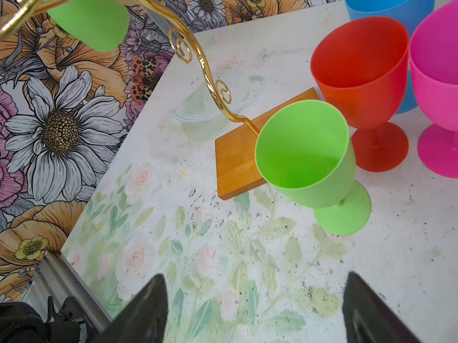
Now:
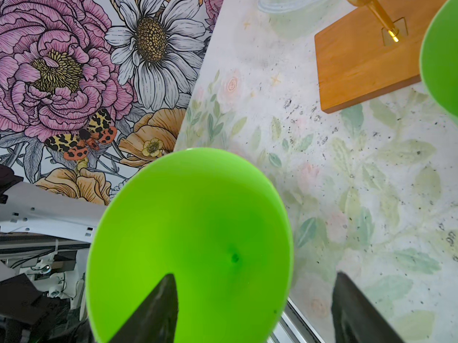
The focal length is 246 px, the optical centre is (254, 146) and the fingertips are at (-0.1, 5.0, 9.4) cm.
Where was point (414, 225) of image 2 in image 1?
[286, 287]
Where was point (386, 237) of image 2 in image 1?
[268, 304]
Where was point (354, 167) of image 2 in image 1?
[243, 244]
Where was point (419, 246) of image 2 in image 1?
[291, 306]
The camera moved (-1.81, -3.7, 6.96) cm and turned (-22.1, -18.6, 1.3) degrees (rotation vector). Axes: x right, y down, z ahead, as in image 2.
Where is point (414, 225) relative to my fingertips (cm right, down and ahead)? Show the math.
Match in image 1: (286, 287)
Lens distortion: small
Corrected for the turn = (286, 287) rotated by (22.1, 18.6, -1.3) degrees = (367, 184)
Disparity in x = 367 − 414 = -47 px
Pixels from centre = 367 − 254 = 113 px
Depth = (focal length × move right − pixels from centre × move ahead) ÷ disparity = (246 × (-1.81) − 113 × 6.96) ÷ (-47) = (-445.26 − 786.48) ÷ (-47) = -1231.74 ÷ (-47) = 26.2 cm
Right of the camera ≈ 17.1 cm
Down from the camera ≈ 7.8 cm
From the fingertips = (right, down, depth) − fingertips = (17.1, 7.8, 26.2) − (-0.1, 5.0, 9.4) = (17.2, 2.8, 16.8) cm
Between the fingers? no
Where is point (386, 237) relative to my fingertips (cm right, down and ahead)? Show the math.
Match in image 1: (268, 304)
Lens distortion: small, but non-square pixels can throw off triangulation
Estimated depth ≈ 28.2 cm
Right of the camera ≈ 15.2 cm
Down from the camera ≈ 9.8 cm
From the fingertips = (right, down, depth) − fingertips = (15.2, 9.8, 28.2) − (-0.1, 5.0, 9.4) = (15.3, 4.8, 18.8) cm
Between the fingers? no
